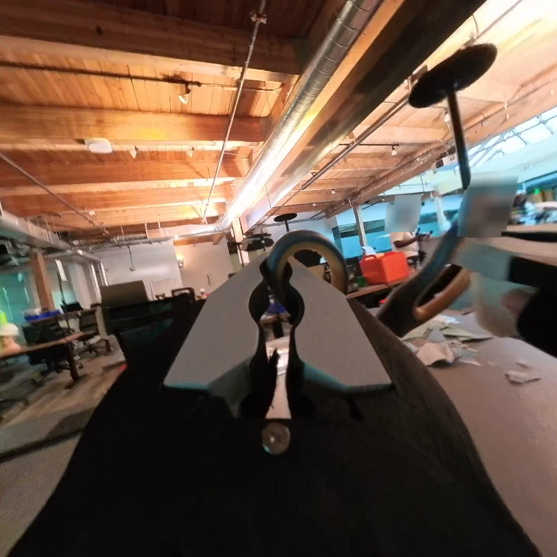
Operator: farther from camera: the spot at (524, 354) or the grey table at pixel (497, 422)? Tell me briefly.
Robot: The spot at (524, 354) sits farther back.
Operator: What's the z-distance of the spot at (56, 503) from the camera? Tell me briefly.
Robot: Close to 0.04 m.
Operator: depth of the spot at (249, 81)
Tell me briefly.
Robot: Its depth is about 2.94 m.
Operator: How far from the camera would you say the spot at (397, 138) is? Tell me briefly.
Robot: The spot at (397, 138) sits about 4.83 m away.
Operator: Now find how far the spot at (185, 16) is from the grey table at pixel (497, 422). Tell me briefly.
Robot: Close to 3.32 m.
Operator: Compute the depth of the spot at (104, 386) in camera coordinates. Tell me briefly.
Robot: About 3.13 m.
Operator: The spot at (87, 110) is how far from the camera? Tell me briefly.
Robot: Depth: 2.85 m.
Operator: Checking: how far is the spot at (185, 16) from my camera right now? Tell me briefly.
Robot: It's about 2.11 m away.
